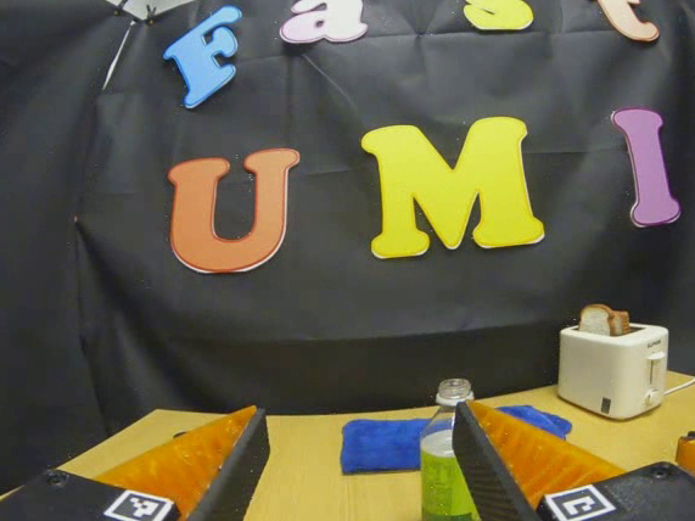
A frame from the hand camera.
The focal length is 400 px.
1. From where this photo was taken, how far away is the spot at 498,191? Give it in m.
0.654 meters.
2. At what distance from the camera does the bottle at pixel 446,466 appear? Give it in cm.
25.4 centimeters.
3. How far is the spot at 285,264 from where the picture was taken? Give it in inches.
27.0 inches.
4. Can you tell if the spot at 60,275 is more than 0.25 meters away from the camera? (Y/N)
Y.
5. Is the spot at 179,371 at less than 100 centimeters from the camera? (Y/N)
Y.
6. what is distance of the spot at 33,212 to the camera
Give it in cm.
57.5 centimeters.
